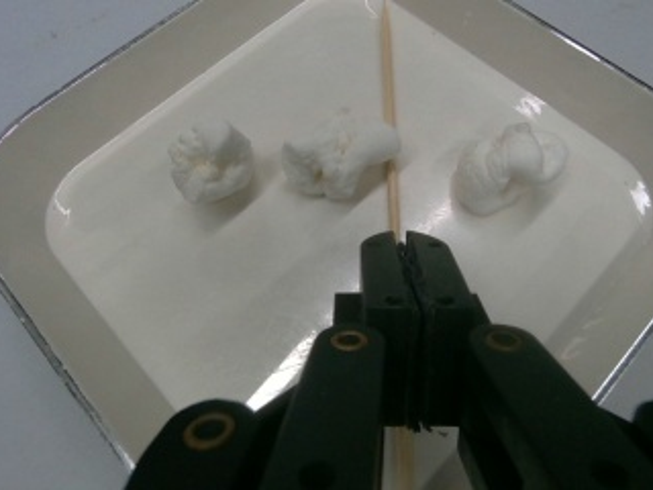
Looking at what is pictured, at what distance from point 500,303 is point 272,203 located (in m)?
0.068

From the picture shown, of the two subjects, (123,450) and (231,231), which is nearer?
(123,450)

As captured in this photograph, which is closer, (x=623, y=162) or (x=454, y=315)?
(x=454, y=315)

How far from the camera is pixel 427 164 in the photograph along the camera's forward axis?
128 mm

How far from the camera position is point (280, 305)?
11.6cm

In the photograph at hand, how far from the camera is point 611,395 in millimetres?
102

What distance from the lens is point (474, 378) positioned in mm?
67

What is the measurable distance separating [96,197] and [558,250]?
0.431 ft

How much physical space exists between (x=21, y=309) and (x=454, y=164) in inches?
4.52

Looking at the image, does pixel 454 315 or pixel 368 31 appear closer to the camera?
pixel 454 315

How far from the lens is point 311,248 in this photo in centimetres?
12.1

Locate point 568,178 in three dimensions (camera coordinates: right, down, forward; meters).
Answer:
(0.069, -0.019, 0.122)

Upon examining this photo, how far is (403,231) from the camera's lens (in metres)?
0.121

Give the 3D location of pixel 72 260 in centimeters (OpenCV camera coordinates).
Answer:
(-7.0, 0.4, 12.7)

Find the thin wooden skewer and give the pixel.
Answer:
(390, 119)

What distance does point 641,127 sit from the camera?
116mm

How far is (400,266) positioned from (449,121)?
67 millimetres

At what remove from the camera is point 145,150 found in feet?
0.453
